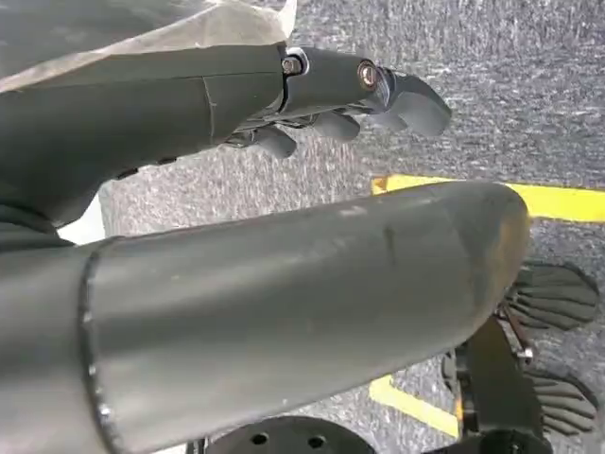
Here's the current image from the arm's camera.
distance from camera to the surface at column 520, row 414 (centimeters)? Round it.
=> 31
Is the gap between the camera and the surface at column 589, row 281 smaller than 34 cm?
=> no
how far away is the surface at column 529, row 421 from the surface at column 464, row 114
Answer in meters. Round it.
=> 0.44
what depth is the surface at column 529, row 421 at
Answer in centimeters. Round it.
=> 30
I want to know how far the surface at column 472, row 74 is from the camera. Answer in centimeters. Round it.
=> 57
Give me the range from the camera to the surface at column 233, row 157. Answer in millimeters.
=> 1001
